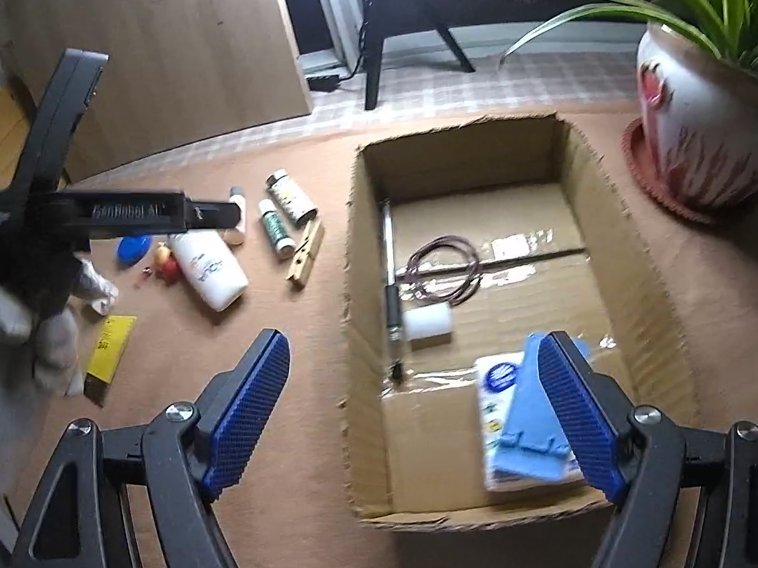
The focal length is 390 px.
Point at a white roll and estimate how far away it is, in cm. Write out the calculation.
Location: (429, 324)
Opposite edges: (403, 325), (452, 322)
Size in the image = sqrt((452 - 403)^2 + (325 - 322)^2) = 49 px
Real size: about 3.2 cm
Distance from the camera = focal length * real size / size in the image = 390 * 3.2 / 49 = 25.5 cm
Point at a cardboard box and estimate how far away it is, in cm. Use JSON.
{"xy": [519, 186], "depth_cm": 31.0}
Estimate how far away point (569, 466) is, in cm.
15.1
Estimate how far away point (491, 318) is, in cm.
24.5
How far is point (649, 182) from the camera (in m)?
0.288
